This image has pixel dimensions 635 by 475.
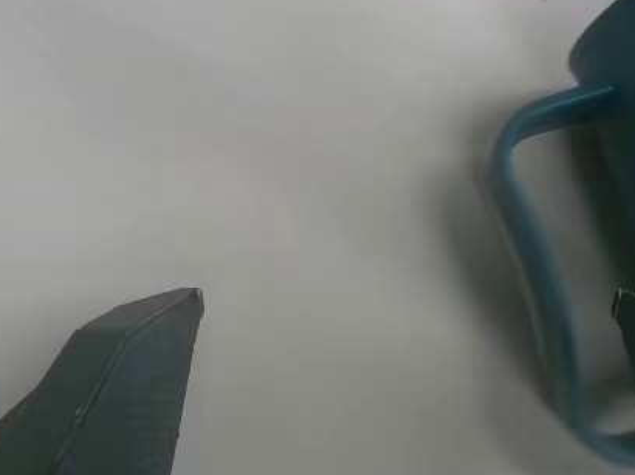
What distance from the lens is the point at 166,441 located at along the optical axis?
0.084 meters

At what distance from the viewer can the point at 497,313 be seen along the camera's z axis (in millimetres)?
133

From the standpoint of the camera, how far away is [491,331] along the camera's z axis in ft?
0.432

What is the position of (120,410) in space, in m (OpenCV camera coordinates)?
(-0.022, 0.019, 0.070)

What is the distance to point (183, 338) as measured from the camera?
0.093 metres

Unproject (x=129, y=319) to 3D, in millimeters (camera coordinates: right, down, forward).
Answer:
(-23, 10, 78)

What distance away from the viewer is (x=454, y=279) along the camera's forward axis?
0.441 ft

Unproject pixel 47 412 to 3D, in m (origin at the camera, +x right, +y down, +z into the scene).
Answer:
(-0.027, 0.018, 0.063)

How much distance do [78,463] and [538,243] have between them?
9.1 cm

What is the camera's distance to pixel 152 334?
7.9 centimetres

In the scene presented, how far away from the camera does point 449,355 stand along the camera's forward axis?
129 mm

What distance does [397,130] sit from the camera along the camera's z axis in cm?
14.3

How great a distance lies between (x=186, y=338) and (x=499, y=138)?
0.074m

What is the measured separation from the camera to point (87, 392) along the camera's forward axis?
0.213ft
